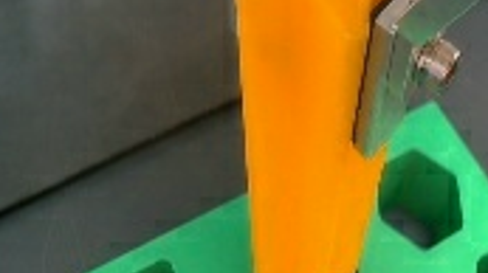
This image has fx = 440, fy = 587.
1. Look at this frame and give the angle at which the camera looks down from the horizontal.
~50°.
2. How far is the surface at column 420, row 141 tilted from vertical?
~89°.
